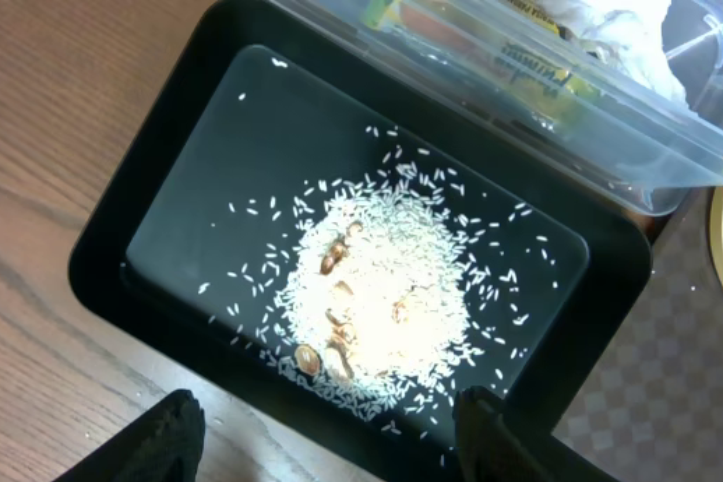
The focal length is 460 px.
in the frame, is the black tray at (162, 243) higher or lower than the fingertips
Higher

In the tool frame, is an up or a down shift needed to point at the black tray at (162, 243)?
Down

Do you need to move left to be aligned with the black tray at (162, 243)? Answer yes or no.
Yes

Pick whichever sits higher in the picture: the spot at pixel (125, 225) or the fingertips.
The spot at pixel (125, 225)

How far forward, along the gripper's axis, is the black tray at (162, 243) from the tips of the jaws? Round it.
18 cm

